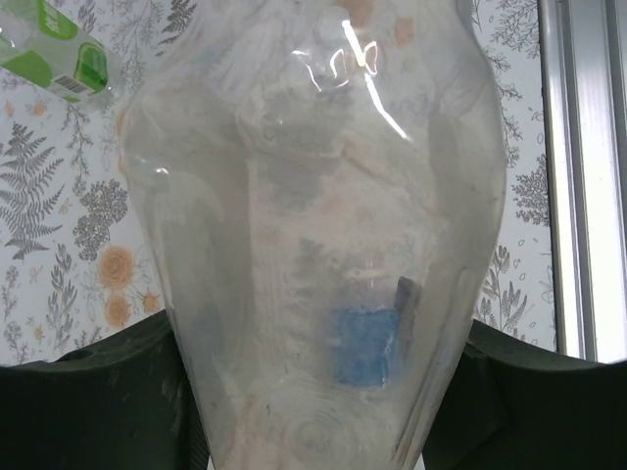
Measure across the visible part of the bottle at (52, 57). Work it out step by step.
Physical size ≈ 6.3 cm
Edges: (38, 85), (72, 23)
Size in pixels = √((72 − 38)² + (85 − 23)²) = 71 px
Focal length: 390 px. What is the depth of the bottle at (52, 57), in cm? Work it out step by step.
Depth = focal length × physical size ÷ size in pixels = 390 × 6.3 ÷ 71 = 34.6 cm
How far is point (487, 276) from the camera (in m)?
0.287
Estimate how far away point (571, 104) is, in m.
0.285
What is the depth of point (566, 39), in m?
0.291
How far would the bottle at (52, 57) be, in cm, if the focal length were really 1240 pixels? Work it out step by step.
Depth = focal length × physical size ÷ size in pixels = 1240 × 6.3 ÷ 71 = 110.0 cm
